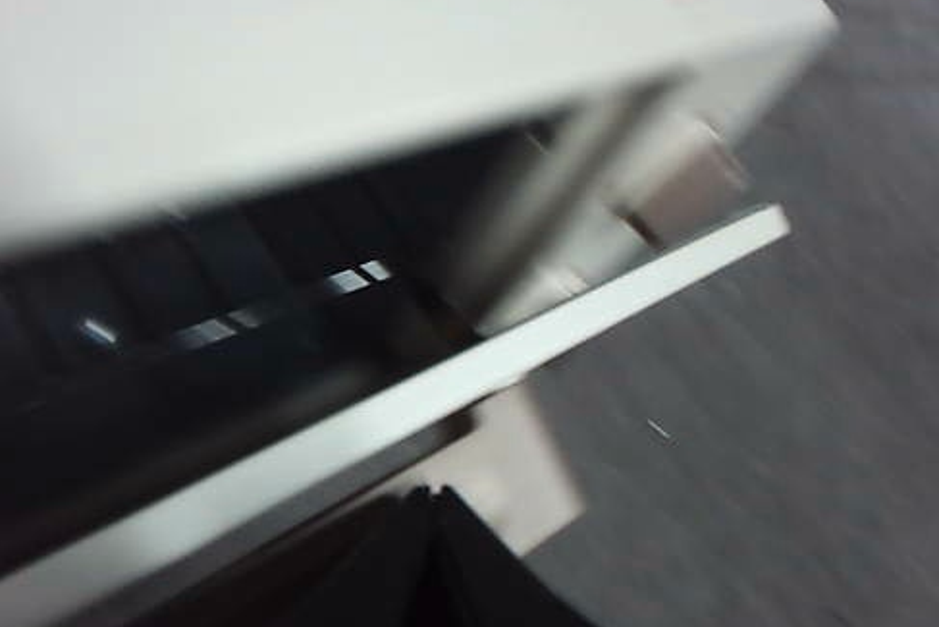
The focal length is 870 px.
Question: Sideways, where's the oven at 282,53 compared to the fingertips? Report lengths in inches.
Answer: Should be 1.0 inches left.

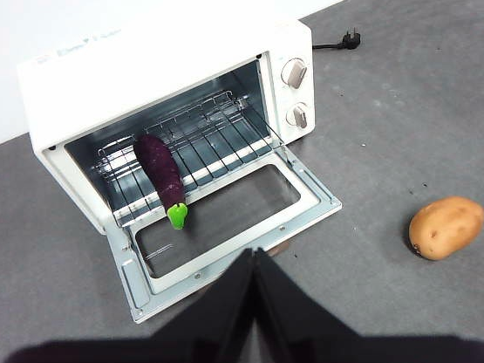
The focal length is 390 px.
Question: Sideways, where's the potato compared to the fingertips? Report lengths in inches.
Answer: Should be 8.7 inches right.

